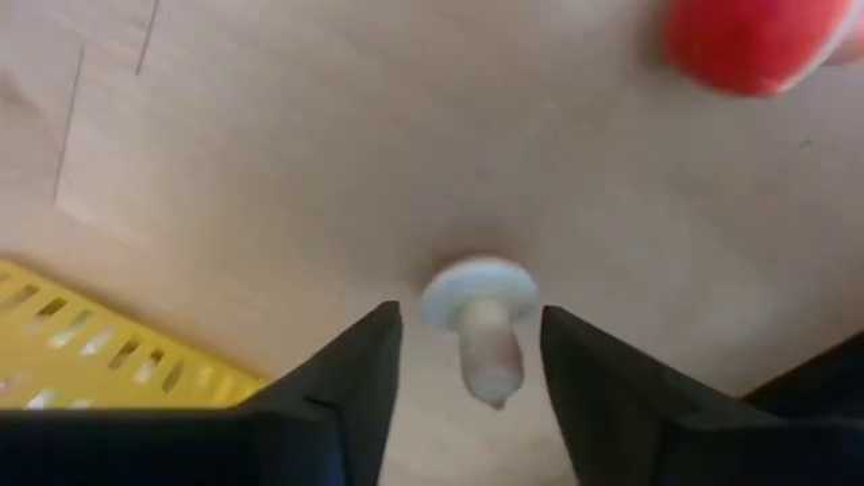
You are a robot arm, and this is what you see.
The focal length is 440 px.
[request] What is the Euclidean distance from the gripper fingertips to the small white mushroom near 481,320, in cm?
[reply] 0.7 centimeters.
